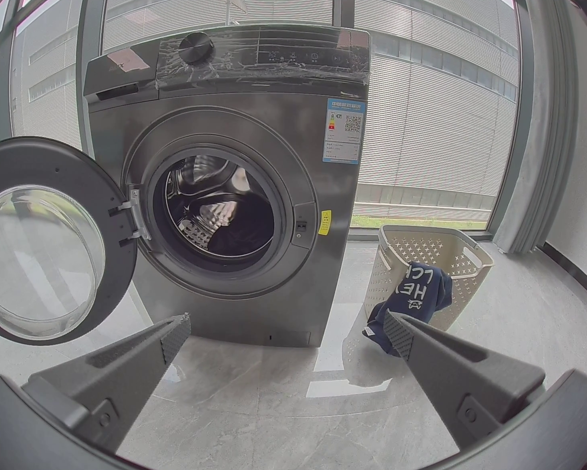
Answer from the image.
Tell me if the navy shirt at (416, 297) is farther away than the grey washing machine at (244, 104).
A. No B. Yes
B
For my depth test, please say which of the point at (341, 331) and the point at (341, 360) is the farther object.
A. the point at (341, 360) B. the point at (341, 331)
B
Which lies at a shorter distance from the camera: the point at (183, 390) or the point at (435, 206)?
A. the point at (183, 390) B. the point at (435, 206)
A
delta depth the point at (143, 206) vs the point at (353, 70)?
A. 9in B. 6in
B
Length of the straight line joining the point at (341, 360) and the navy shirt at (416, 297)?
A. 12in B. 24in C. 3in D. 6in
A
Report the depth value at the point at (210, 76).
A. 10in B. 49in C. 23in
A
Checking: how far is the point at (143, 206) from the grey washing machine at (244, 104)?
A. 55in B. 13in C. 115in D. 27in
B
